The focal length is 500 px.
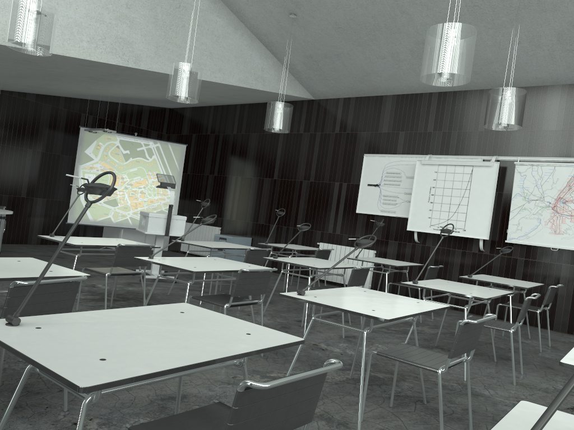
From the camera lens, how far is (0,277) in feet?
7.81

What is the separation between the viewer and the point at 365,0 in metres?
6.25

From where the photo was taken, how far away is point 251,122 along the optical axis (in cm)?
996

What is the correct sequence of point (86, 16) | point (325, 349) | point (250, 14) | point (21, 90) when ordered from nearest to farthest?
point (325, 349) < point (86, 16) < point (250, 14) < point (21, 90)

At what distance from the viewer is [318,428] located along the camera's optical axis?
8.77 ft

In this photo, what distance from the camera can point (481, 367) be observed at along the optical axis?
429cm

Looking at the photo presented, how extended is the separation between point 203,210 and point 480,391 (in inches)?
304

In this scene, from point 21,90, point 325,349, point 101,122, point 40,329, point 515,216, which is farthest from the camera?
point 101,122

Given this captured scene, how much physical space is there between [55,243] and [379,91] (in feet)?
22.0

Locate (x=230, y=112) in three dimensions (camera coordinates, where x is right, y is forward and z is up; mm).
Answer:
(-1172, 10341, 2140)

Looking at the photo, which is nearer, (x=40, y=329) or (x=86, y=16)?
(x=40, y=329)

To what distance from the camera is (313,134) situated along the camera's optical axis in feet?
29.6

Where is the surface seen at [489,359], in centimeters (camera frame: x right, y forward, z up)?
(186, 457, -133)

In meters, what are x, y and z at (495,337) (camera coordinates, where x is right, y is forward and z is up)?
(2.34, 5.59, -1.38)

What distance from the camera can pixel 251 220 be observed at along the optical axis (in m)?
9.70

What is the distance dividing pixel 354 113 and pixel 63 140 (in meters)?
5.57

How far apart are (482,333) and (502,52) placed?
3563mm

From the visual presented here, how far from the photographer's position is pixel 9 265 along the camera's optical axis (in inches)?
110

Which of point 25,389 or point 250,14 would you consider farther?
point 250,14

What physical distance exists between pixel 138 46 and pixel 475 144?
4.83 m

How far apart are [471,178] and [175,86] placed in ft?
13.9

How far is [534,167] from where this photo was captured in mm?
6582
